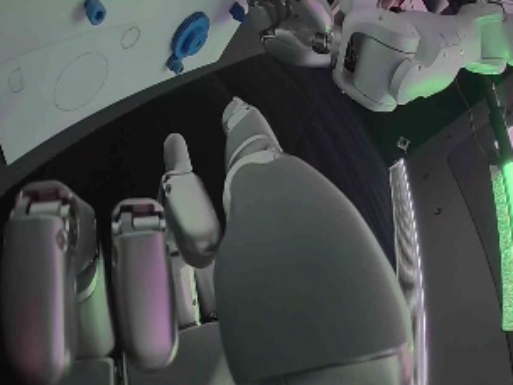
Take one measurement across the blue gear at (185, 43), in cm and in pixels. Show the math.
Real span ~ 7.8 cm
Edge pixels: (169, 69), (205, 14)
Apparent span = sqrt((205 - 169)**2 + (69 - 14)**2) = 66 px
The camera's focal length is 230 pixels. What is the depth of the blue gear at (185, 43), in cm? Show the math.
Depth = focal length * real span / apparent span = 230 * 7.8 / 66 = 27.2 cm
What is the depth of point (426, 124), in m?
2.085
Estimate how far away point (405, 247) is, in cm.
150.8
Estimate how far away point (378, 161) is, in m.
2.224
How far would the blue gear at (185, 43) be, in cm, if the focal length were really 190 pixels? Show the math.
Depth = focal length * real span / apparent span = 190 * 7.8 / 66 = 22.5 cm
